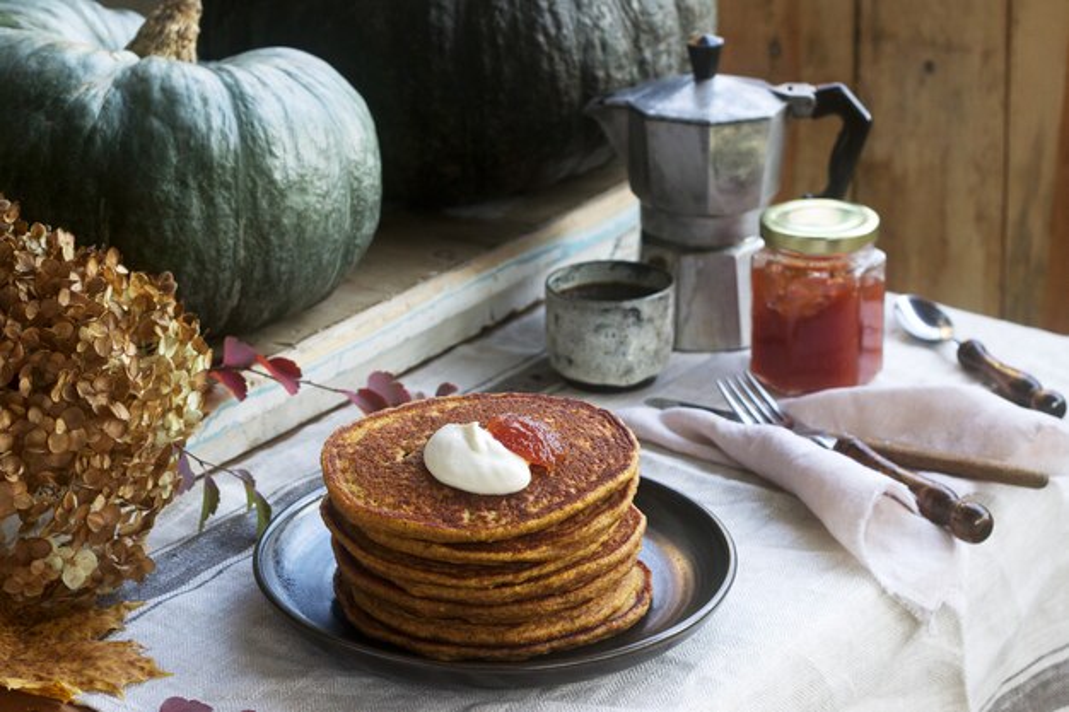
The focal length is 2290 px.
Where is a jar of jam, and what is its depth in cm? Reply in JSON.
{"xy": [818, 296], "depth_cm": 127.2}
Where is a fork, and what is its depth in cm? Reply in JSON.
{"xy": [864, 455], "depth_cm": 118.2}
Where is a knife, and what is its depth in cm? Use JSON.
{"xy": [912, 456], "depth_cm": 119.1}
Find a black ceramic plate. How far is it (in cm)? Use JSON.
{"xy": [666, 624], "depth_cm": 103.9}
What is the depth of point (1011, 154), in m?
1.86
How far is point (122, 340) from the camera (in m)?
1.01
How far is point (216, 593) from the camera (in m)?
1.09
